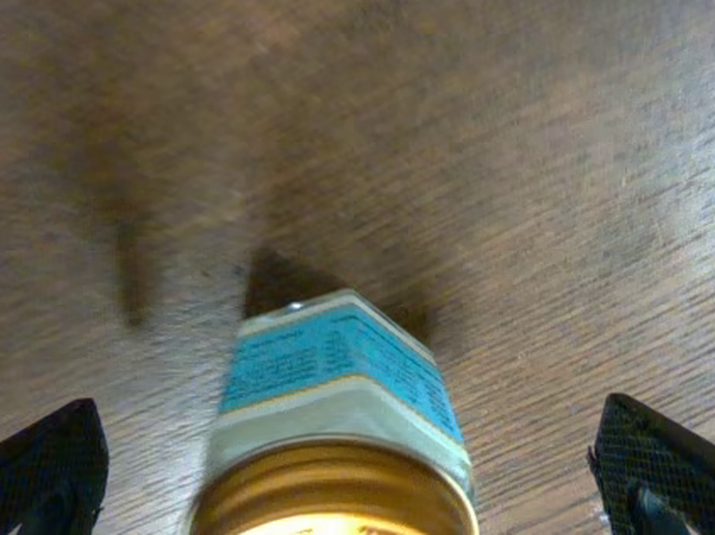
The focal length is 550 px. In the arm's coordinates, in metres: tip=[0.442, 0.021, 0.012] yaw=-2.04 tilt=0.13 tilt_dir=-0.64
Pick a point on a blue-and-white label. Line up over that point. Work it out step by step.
Blue-and-white label: at (332, 346)
Going straight down, the gripper lands at: (349, 348)
Gap right in the picture ≈ -0.004 m
Gap up in the picture ≈ 0.014 m
Picture right, in the arm's axes = (cos(yaw), sin(yaw)) = (cos(-2.04), sin(-2.04)) = (-0.452, -0.892)
Picture up, in the arm's axes = (-sin(yaw), cos(yaw)) = (0.892, -0.452)
Move = gap right × picture right + gap up × picture up = -0.004 × (-0.452, -0.892) + 0.014 × (0.892, -0.452) = (0.014, -0.003) m
New position = tip + move = (0.442, 0.021) + (0.014, -0.003) = (0.456, 0.018) m
Distance to move = √(0.014² + (-0.003)²) = 0.014 m
Already lined up (within 0.02 m)? 0.014 < 0.02, so yes
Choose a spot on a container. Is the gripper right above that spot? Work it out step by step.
Container: at (338, 456)
Going straight down, the gripper lands at: (349, 348)
Gap right in the picture ≈ -0.002 m
Gap up in the picture ≈ 0.013 m, ignoring height (the point only appears below the landing spot because of the viewpoint)
Picture right, in the arm's axes = (cos(yaw), sin(yaw)) = (cos(-2.04), sin(-2.04)) = (-0.452, -0.892)
Picture up, in the arm's axes = (-sin(yaw), cos(yaw)) = (0.892, -0.452)
Move = gap right × picture right + gap up × picture up = -0.002 × (-0.452, -0.892) + 0.013 × (0.892, -0.452) = (0.013, -0.004) m
New position = tip + move = (0.442, 0.021) + (0.013, -0.004) = (0.455, 0.017) m
Distance to move = √(0.013² + (-0.004)²) = 0.014 m
Lined up (within 0.02 m)? 0.014 < 0.02, so yes
